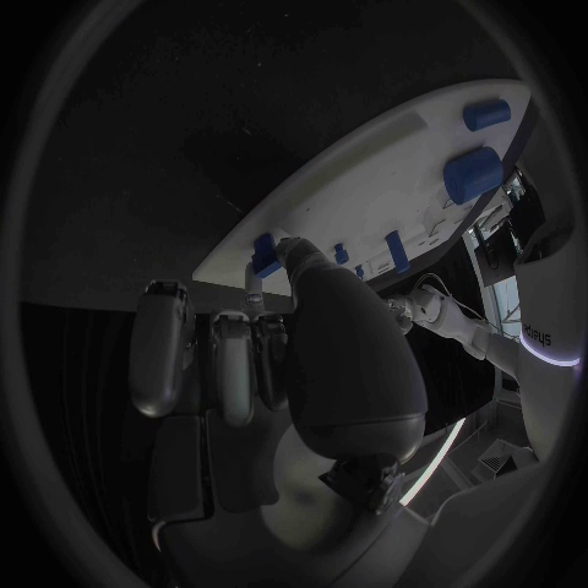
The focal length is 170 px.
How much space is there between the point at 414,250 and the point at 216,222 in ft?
1.159

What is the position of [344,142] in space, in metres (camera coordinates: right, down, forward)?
(0.033, -0.072, 0.079)

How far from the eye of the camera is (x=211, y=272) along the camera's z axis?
16.5cm

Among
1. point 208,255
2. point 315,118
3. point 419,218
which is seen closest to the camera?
point 315,118

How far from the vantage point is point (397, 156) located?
7.2cm

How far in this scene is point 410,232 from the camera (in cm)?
21.1

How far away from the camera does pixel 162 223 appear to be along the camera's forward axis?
0.095m

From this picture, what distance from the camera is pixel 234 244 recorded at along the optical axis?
0.446 ft

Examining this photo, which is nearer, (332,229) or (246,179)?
(246,179)

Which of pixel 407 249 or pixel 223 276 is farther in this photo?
pixel 407 249

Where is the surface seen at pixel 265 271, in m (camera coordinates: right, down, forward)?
(-0.020, -0.015, 0.134)

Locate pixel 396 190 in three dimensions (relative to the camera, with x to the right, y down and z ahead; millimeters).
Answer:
(81, -63, 101)

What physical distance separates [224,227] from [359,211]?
10.8cm

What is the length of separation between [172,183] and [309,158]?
0.282ft

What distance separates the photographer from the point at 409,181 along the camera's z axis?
0.094 metres

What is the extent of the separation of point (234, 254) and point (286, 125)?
0.103 meters

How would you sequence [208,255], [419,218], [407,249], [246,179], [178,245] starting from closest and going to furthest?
[246,179]
[178,245]
[208,255]
[419,218]
[407,249]

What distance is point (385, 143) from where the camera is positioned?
0.225 ft

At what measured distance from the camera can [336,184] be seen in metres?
0.087

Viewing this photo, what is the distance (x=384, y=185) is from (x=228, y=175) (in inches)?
4.06

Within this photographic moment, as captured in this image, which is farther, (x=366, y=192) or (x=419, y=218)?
(x=419, y=218)

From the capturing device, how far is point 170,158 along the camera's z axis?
63 mm

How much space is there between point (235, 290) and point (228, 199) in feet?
0.472
